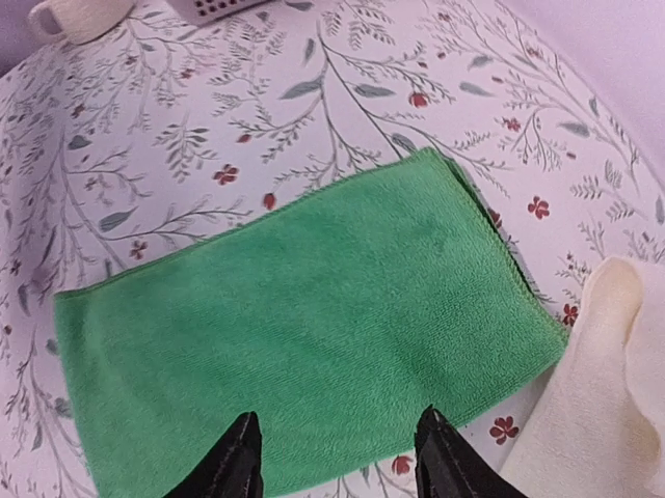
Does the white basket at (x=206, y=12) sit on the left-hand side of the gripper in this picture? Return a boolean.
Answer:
True
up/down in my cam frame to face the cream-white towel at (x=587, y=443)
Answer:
Down
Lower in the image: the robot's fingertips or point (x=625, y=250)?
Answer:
The robot's fingertips
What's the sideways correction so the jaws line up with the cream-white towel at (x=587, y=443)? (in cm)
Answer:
14.9 cm right
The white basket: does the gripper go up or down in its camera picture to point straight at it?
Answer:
Up
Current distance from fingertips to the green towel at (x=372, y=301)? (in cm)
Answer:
Roughly 9.0 cm
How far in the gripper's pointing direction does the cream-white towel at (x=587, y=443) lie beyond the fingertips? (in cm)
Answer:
Roughly 2.3 cm
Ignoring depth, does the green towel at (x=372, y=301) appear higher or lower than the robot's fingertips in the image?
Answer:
Higher
